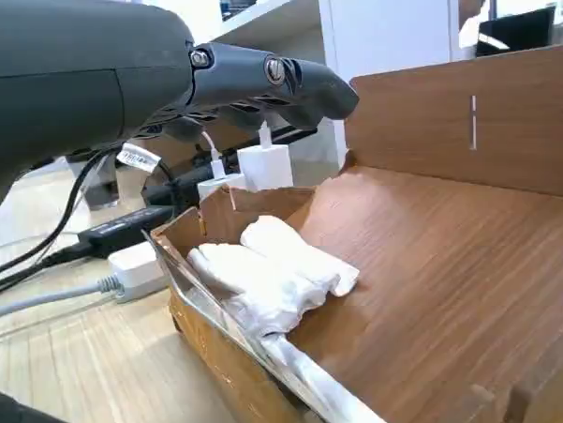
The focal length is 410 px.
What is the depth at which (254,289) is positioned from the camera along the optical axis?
19.4 centimetres

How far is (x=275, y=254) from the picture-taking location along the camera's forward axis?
22.1 cm

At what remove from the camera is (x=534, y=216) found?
174mm

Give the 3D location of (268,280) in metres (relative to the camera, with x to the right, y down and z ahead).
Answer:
(-0.007, 0.034, 0.197)

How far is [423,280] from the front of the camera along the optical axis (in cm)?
17.5

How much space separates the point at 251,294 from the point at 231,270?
0.023 m

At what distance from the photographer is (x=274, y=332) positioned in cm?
17.9

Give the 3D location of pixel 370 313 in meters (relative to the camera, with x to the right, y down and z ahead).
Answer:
(0.038, 0.044, 0.174)

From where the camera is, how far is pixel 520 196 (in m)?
0.188

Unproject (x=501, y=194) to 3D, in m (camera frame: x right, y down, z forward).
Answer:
(0.102, -0.008, 0.194)

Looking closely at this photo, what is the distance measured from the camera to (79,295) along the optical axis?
1.197 ft

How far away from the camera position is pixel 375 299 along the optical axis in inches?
7.05

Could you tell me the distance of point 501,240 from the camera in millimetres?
172

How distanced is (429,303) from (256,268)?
0.084 m
